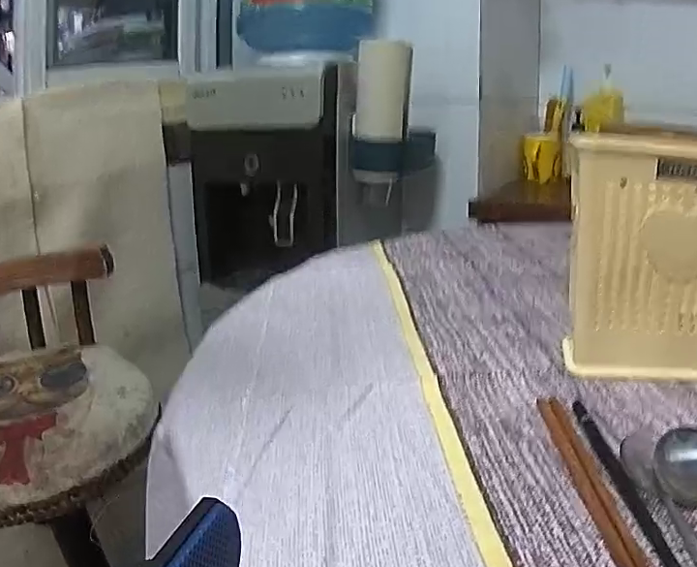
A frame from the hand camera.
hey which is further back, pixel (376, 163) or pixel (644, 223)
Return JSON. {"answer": "pixel (376, 163)"}
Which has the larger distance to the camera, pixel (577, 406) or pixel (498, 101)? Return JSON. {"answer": "pixel (498, 101)"}
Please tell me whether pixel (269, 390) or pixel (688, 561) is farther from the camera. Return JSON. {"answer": "pixel (269, 390)"}
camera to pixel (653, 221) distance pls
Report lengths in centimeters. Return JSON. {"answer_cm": 32.3}
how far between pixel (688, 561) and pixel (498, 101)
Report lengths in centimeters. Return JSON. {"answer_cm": 107.1}
